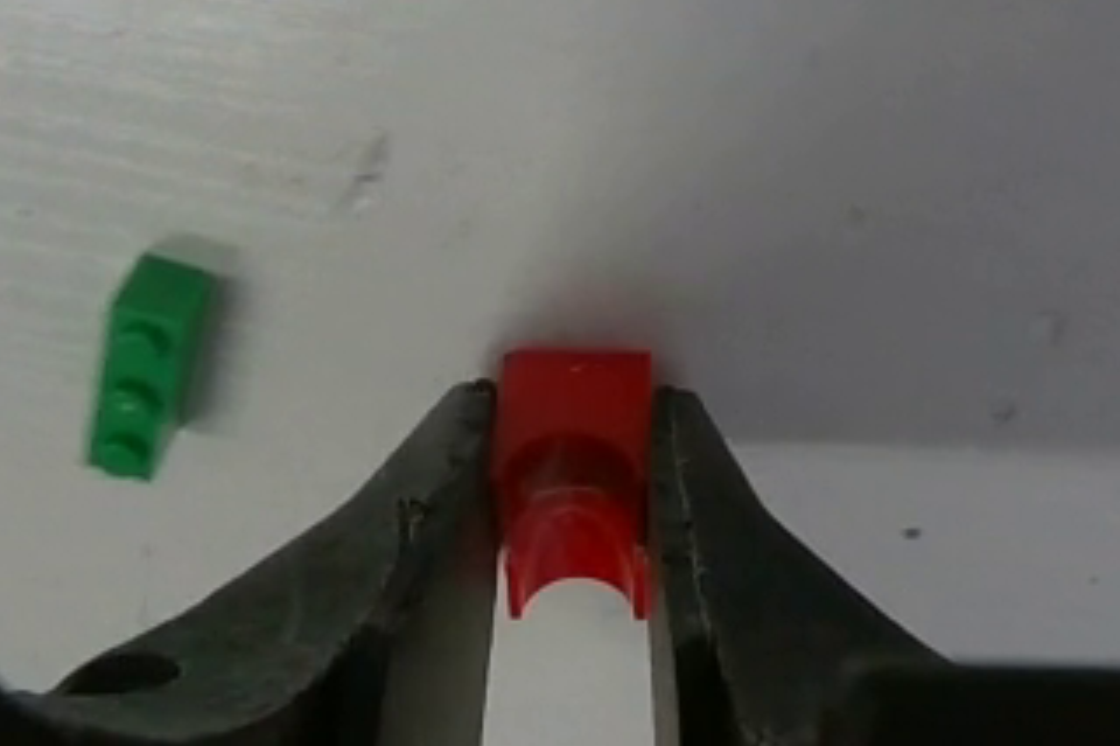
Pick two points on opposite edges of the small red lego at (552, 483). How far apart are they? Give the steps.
True size ≈ 1.3 cm
Edge pixels: (491, 483), (649, 483)
Apparent size = 649 - 491 = 158 px
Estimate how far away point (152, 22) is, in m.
0.130
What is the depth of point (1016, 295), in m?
0.140
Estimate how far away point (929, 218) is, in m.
0.136
